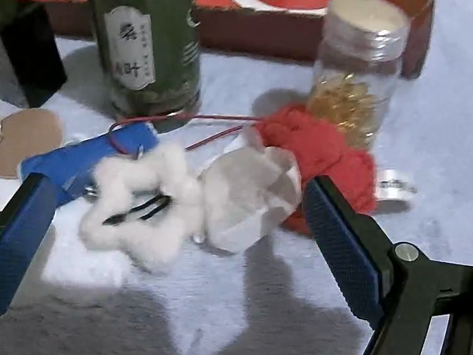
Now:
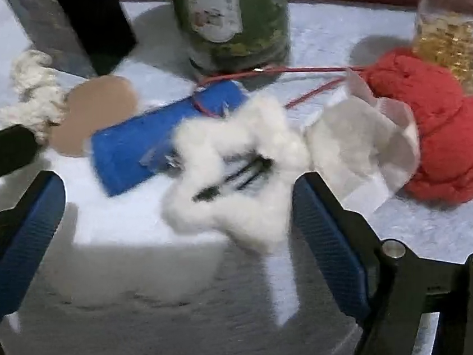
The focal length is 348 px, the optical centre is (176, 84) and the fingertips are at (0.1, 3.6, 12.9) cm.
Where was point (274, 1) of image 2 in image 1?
[186, 58]
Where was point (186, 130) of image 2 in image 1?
[102, 165]
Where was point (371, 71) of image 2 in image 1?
[266, 122]
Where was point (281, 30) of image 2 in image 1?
[191, 81]
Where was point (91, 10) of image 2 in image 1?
[28, 47]
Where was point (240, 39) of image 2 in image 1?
[153, 88]
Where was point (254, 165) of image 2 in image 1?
[159, 199]
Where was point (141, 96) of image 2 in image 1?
[67, 129]
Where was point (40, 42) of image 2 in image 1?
out of view
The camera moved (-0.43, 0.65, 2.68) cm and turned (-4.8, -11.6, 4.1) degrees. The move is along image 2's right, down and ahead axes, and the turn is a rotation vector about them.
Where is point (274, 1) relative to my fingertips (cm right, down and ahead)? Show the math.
In image 1: (186, 58)
Lens distortion: too large to triangulate
Depth ≈ 14.6 cm
Right of the camera ≈ 4.3 cm
Down from the camera ≈ -3.6 cm
From the fingertips = (right, down, depth) − fingertips = (4.3, -3.6, 14.6) − (0.1, 3.6, 12.9) = (4.2, -7.2, 1.7) cm
If I closed now, would that point be between the fingertips? no
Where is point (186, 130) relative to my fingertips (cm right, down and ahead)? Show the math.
In image 1: (102, 165)
Lens distortion: small
Corrected for the turn = (102, 165) rotated by (4.8, 11.6, -4.1) degrees = (179, 136)
Disparity in x = 179 − 186 = -7 px, too small to triangulate
Depth ≈ 14.2 cm
Right of the camera = (x − centre x) × depth ÷ focal length = (186 − 176) × 14.2 ÷ 348 = 0.4 cm
Down from the camera = (y − centre y) × depth ÷ focal length = (130 − 84) × 14.2 ÷ 348 = 1.9 cm
From the fingertips = (right, down, depth) − fingertips = (0.4, 1.9, 14.2) − (0.1, 3.6, 12.9) = (0.3, -1.7, 1.3) cm
If I closed now, would that point be between the fingertips? no
